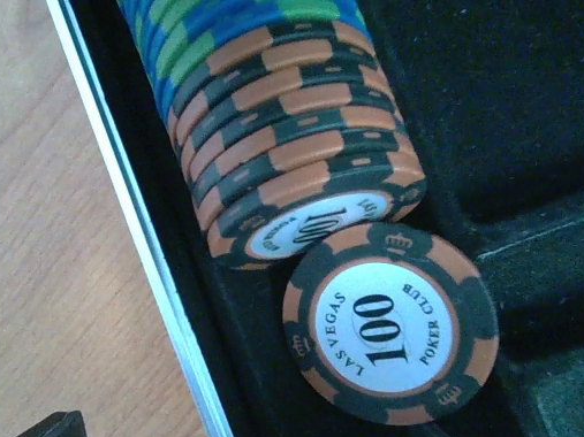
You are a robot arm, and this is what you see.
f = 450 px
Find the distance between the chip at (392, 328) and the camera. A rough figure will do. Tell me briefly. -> About 3 in from the camera.
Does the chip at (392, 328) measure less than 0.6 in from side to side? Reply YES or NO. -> NO
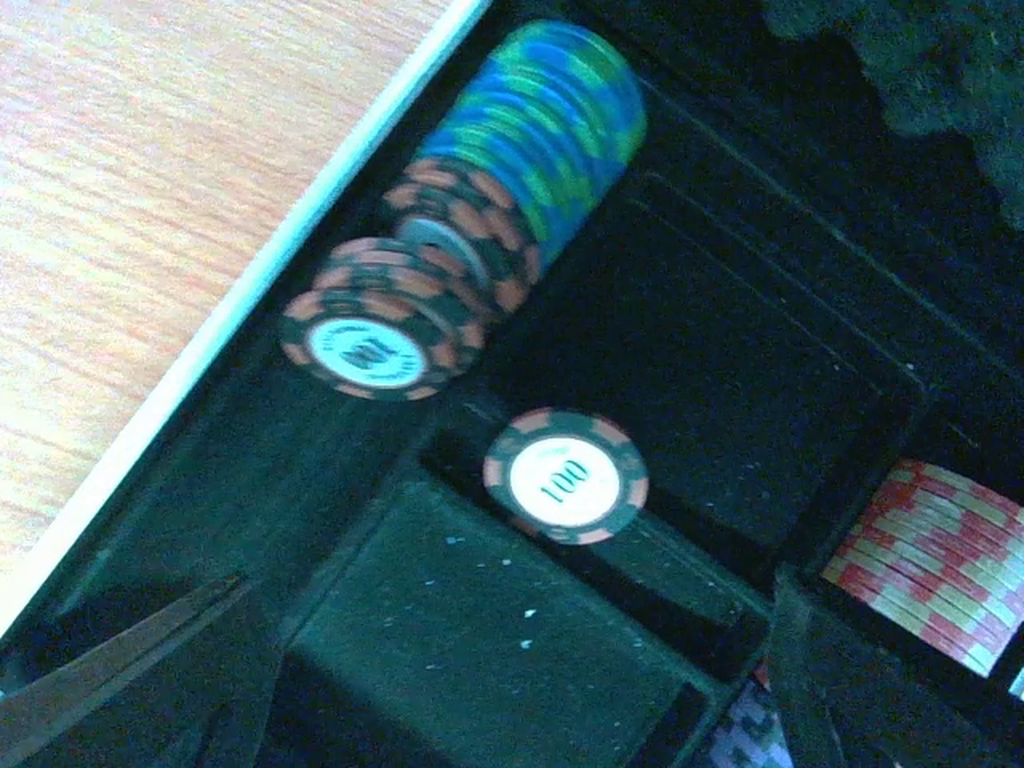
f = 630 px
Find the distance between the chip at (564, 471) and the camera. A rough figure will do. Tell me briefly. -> About 6 in from the camera.
